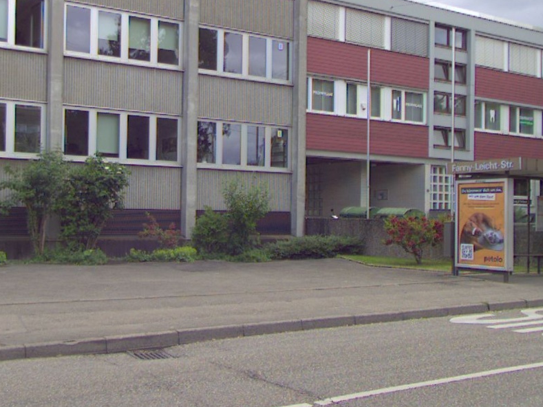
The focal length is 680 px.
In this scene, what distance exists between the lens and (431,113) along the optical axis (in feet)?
107

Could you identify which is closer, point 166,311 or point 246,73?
point 166,311

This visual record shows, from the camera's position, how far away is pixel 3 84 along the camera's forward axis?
1978 centimetres

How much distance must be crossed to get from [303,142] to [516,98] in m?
14.1

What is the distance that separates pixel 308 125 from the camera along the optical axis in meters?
28.1

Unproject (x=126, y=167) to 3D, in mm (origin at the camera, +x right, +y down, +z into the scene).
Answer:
(-4339, -1035, 19996)

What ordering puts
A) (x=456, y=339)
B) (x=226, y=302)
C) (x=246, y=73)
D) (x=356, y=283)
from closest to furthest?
(x=456, y=339), (x=226, y=302), (x=356, y=283), (x=246, y=73)

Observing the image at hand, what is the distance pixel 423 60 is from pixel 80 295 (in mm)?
25094

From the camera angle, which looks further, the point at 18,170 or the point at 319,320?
the point at 18,170

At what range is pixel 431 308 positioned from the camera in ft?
37.7

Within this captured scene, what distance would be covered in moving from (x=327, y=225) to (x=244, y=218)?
4.34 metres

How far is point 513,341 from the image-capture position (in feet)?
29.2

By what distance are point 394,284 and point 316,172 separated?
831 inches

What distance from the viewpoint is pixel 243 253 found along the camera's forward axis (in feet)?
72.2

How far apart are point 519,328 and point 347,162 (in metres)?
22.7

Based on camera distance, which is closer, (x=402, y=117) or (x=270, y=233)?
(x=270, y=233)

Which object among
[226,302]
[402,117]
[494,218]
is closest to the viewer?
[226,302]

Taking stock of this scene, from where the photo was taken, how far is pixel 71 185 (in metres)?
19.6

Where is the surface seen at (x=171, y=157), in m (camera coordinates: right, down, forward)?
(-3.51, -1.54, 23.31)

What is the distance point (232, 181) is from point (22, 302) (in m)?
13.1

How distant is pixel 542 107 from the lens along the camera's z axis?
124 ft

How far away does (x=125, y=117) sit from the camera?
27027 mm

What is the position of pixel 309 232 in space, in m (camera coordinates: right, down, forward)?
(1.27, 0.98, 24.01)
